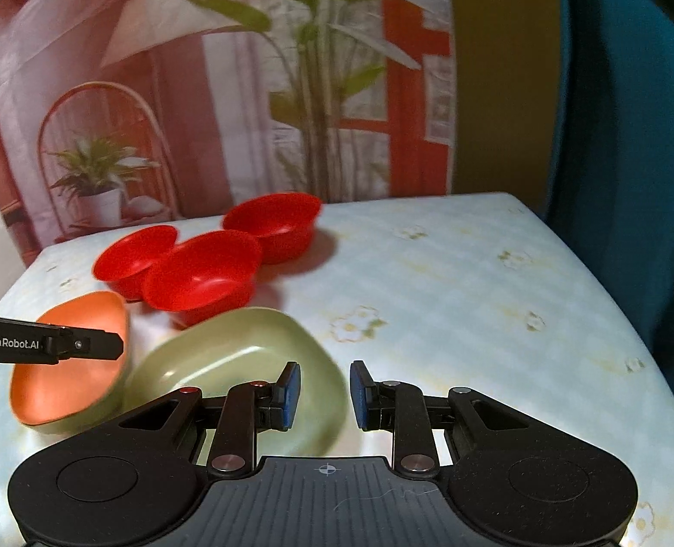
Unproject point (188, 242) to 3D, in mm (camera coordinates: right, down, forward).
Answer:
(-158, -35, 317)

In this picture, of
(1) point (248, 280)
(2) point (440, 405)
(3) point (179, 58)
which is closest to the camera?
(2) point (440, 405)

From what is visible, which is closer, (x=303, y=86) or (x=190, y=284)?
(x=190, y=284)

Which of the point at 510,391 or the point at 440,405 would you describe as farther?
the point at 510,391

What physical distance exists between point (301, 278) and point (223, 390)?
15.1 centimetres

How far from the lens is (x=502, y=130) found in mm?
488

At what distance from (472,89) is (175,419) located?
569 mm

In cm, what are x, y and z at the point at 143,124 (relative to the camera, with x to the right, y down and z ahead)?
(-36.2, -28.9, 48.2)

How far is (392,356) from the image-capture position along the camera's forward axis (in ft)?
0.789

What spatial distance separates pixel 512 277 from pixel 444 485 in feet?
1.025

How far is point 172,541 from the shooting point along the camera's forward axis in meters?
0.031

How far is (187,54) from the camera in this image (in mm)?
408

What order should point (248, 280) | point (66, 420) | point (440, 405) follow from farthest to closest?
point (248, 280), point (66, 420), point (440, 405)

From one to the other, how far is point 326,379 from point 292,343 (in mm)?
44

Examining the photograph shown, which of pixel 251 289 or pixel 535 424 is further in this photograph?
pixel 251 289

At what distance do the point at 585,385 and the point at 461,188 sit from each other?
0.421 m

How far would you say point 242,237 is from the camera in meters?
0.308

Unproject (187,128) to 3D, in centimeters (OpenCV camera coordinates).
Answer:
(-26.6, -26.6, 49.5)

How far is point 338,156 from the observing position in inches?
20.40

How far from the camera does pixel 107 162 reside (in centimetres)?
52.0

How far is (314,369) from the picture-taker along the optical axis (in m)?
0.213

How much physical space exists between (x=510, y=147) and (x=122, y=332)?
0.658 meters

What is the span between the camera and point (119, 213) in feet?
1.926
